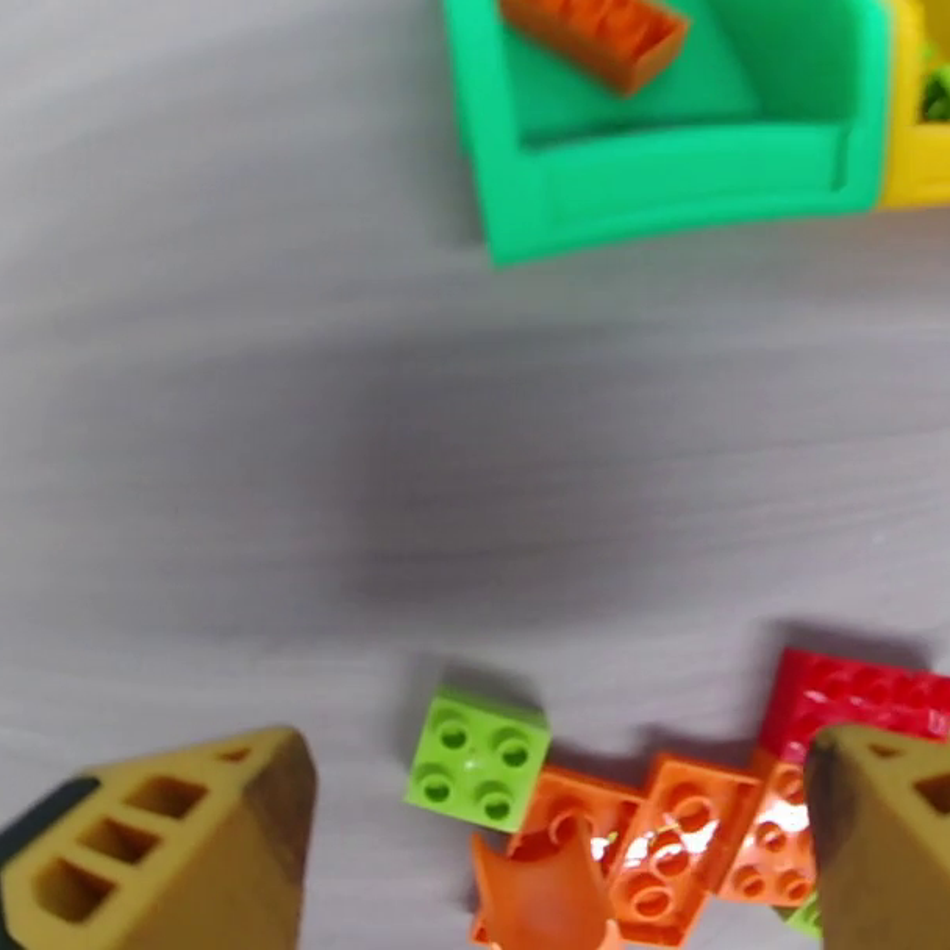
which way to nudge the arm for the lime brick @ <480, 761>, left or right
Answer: left
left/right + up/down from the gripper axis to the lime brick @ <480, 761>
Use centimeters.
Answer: left by 1.9; down by 5.6
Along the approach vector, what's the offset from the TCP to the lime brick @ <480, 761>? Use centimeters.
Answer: 4.2
